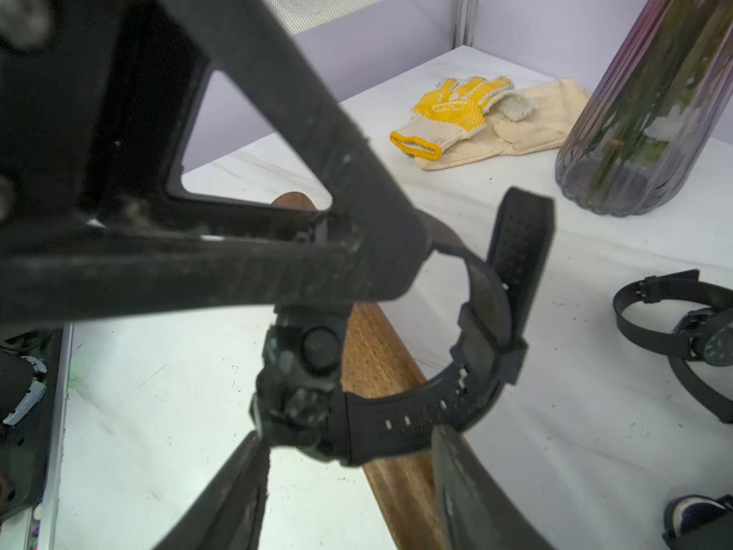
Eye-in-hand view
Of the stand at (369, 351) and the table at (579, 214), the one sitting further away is the table.
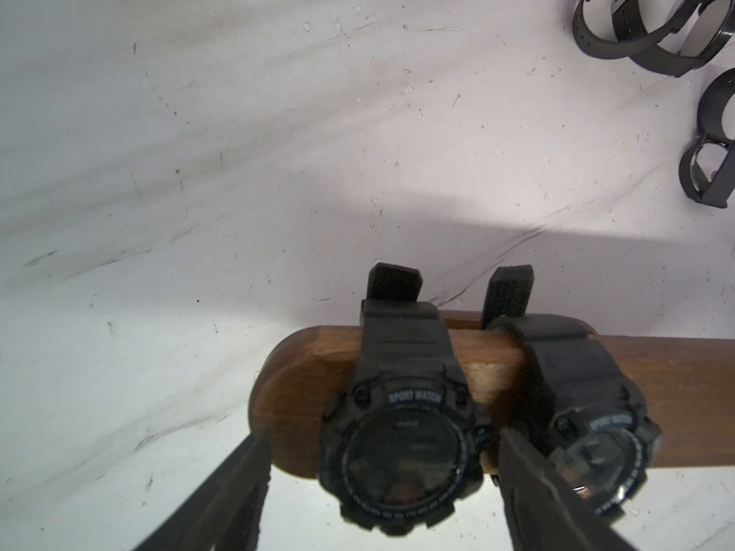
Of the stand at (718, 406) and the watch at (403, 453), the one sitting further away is the stand.
